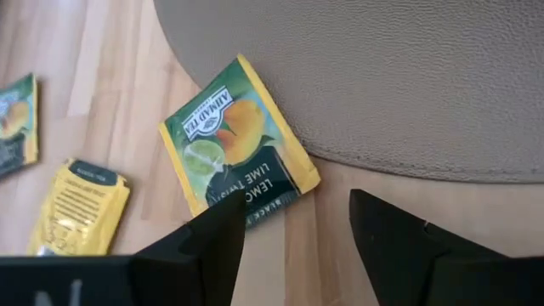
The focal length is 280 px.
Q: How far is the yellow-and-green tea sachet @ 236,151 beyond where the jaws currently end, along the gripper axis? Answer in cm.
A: Around 2.1 centimeters forward.
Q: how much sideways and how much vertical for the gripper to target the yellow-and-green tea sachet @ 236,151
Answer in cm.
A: I'd say 2.7 centimeters left and 1.5 centimeters up.
